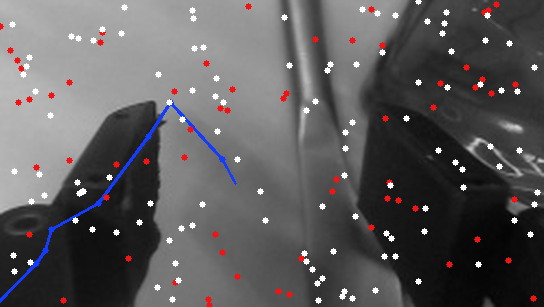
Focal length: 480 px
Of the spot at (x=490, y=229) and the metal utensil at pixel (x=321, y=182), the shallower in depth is the spot at (x=490, y=229).
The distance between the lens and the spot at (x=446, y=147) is 0.081 m.
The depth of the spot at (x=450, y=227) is 0.071 m.
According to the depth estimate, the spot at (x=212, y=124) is 0.129 m from the camera.
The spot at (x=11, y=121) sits 0.126 m from the camera.
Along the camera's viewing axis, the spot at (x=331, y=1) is 0.142 m out.
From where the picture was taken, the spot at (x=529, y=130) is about 0.096 m away.
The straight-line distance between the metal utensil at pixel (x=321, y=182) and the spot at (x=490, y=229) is 0.053 m.
